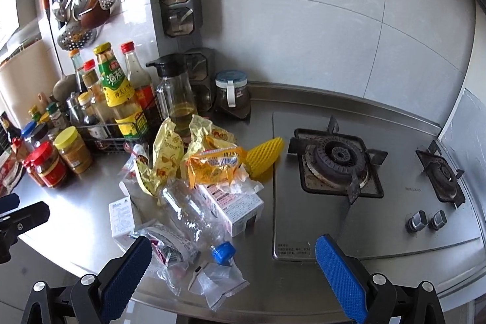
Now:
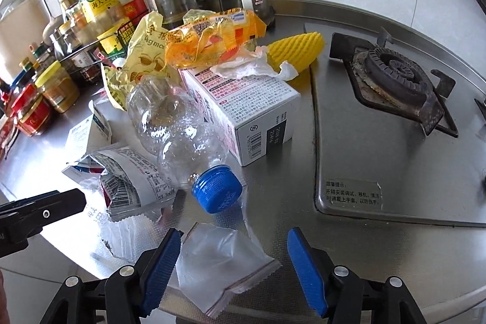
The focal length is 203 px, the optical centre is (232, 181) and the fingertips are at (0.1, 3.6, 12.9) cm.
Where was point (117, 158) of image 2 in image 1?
[164, 235]
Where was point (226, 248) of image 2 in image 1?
[225, 275]
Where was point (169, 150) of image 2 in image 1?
[199, 234]
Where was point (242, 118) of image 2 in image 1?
[235, 219]
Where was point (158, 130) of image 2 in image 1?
[191, 222]
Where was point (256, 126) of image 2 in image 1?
[242, 221]
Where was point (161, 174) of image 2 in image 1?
[189, 243]
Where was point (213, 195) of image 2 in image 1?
[223, 256]
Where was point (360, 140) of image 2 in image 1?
[301, 216]
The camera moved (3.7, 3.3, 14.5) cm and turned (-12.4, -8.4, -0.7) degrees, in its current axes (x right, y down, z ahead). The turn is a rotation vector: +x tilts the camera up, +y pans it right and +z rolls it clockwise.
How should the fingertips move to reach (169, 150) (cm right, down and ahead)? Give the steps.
In image 1: (199, 234)
Lens distortion: small
With the camera's turn undone = (199, 234) rotated by (12.4, 8.4, 0.7) degrees = (229, 188)
Parallax in x = 229 - 169 = 60 px
Pixels from centre = 229 - 232 = -3 px
Depth = (focal length · move right - pixels from centre · move ahead) / parallax = (203 · 3.7 - (-3) · 14.5) / 60 = (751.1 - (-43.5)) / 60 = 794.6 / 60 = 13.2 cm
Right of the camera ≈ -4.3 cm
Down from the camera ≈ -2.1 cm
Offset = (right, down, depth) - fingertips = (-4.3, -2.1, 13.2) - (0.1, 3.6, 12.9) = (-4.4, -5.7, 0.3) cm
Between the fingers? no
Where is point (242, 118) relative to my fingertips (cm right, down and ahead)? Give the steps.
In image 1: (235, 219)
Lens distortion: small
With the camera's turn undone = (235, 219) rotated by (12.4, 8.4, 0.7) degrees = (265, 175)
Parallax in y = 175 - 118 = 57 px
Pixels from centre = 175 - 181 = -6 px
Depth = (focal length · move down - pixels from centre · move ahead) / parallax = (203 · 3.3 - (-6) · 14.5) / 57 = (669.9 - (-87)) / 57 = 756.9 / 57 = 13.3 cm
Right of the camera ≈ 0.7 cm
Down from the camera ≈ -4.3 cm
Offset = (right, down, depth) - fingertips = (0.7, -4.3, 13.3) - (0.1, 3.6, 12.9) = (0.6, -7.9, 0.4) cm
Between the fingers? no
